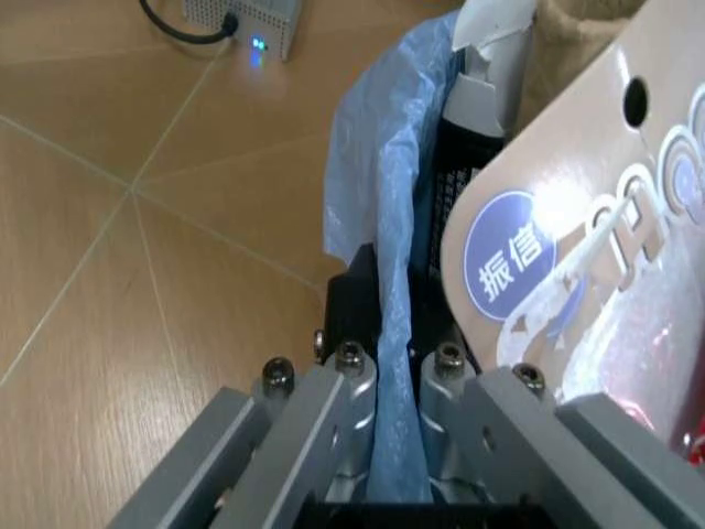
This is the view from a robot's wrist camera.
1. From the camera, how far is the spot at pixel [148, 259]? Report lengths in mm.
336 millimetres.
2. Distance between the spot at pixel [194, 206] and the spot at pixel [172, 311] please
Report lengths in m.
0.088 metres.
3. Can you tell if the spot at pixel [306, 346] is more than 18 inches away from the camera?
No.
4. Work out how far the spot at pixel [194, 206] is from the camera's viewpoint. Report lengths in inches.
14.5 inches.
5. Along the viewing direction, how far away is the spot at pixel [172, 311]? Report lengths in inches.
12.9 inches.
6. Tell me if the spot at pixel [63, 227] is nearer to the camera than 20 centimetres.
No.
